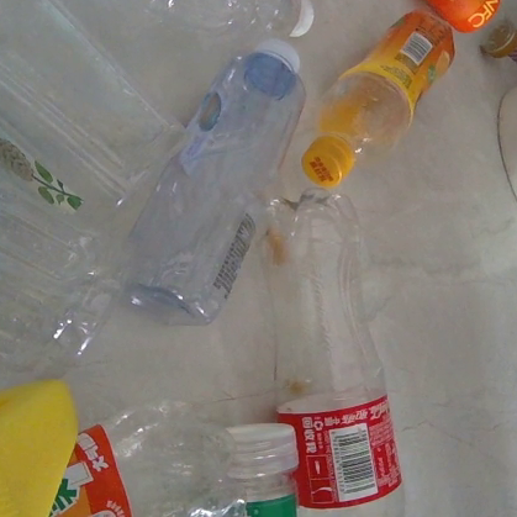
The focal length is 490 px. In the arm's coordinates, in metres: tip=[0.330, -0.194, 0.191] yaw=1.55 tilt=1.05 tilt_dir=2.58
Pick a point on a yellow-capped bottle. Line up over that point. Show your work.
Yellow-capped bottle: pixel (367, 109)
Going straight down, the gripper lands at: (57, 413)
Error right in the image ≈ 0.145 m
Error up in the image ≈ 0.193 m
Image right, in the arm's axes = (cos(yaw), sin(yaw)) = (cos(1.55), sin(1.55)) = (0.021, 1.000)
Image up, in the arm's axes = (-sin(yaw), cos(yaw)) = (-1.000, 0.021)
Move = error right × image right + error up × image up = 0.145 × (0.021, 1.000) + 0.193 × (-1.000, 0.021) = (-0.190, 0.149) m
New position = tip + move = (0.330, -0.194) + (-0.190, 0.149) = (0.140, -0.045) m
Distance to move = √((-0.190)² + 0.149²) = 0.241 m
Lined up before the move (within 0.02 m)? 0.241 ≥ 0.02, so no
